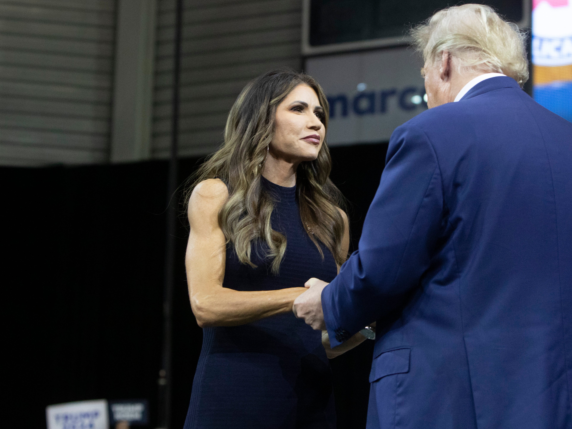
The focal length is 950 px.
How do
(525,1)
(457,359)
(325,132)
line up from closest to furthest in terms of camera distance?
(457,359), (325,132), (525,1)

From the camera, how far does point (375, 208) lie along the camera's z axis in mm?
1380

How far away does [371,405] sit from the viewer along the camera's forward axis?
143cm

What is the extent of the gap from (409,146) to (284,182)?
65 cm

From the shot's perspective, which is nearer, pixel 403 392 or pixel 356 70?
pixel 403 392

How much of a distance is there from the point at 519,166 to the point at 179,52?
715 cm

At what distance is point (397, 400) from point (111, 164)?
24.4 ft

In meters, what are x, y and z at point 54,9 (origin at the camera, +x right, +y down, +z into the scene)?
(-2.28, -2.01, 9.42)

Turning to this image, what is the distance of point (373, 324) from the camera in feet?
6.63

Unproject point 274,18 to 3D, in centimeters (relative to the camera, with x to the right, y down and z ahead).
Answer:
(-11, -181, 877)

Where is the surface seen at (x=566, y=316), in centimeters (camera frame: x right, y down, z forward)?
(40, 15, 133)

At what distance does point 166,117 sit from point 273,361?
25.0 ft

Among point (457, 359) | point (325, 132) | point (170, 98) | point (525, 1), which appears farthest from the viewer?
point (170, 98)

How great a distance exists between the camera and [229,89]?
351 inches

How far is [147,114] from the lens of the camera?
9277 mm

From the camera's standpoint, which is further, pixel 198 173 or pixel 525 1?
pixel 525 1

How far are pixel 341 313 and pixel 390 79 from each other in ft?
21.5

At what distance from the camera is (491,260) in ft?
4.34

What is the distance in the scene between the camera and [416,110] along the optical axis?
771cm

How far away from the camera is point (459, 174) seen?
135cm

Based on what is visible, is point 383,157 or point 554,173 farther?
point 383,157

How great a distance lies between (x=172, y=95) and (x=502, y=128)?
7.98 meters

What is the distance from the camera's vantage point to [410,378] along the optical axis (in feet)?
4.38
